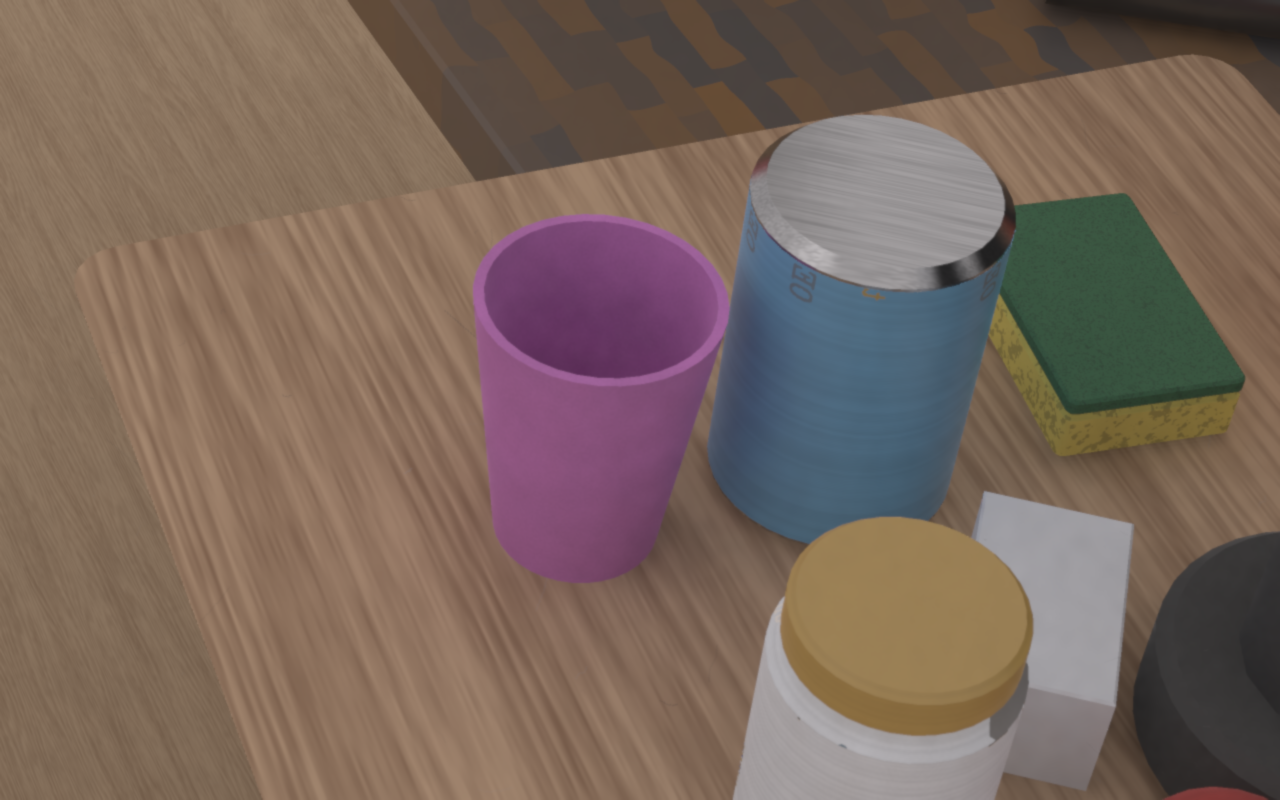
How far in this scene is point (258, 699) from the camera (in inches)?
27.39

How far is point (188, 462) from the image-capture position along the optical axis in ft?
2.483

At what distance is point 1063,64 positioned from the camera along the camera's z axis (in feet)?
3.103

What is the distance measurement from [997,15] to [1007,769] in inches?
14.24

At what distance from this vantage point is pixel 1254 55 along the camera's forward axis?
96.2cm

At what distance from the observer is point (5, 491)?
1.952 meters

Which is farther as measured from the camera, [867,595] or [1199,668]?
[1199,668]

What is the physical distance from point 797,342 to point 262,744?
7.11 inches

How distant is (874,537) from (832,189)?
12.9 centimetres

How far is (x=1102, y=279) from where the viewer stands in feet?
2.688

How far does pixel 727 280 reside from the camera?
0.839 m

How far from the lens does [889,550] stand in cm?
60.8

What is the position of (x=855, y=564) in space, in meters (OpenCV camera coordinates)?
(0.051, 0.039, 0.603)

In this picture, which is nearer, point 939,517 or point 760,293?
point 760,293

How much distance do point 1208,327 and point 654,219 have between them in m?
0.185

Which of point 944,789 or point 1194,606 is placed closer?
point 944,789

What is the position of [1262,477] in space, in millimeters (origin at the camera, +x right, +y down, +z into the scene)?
(193, 24, 797)
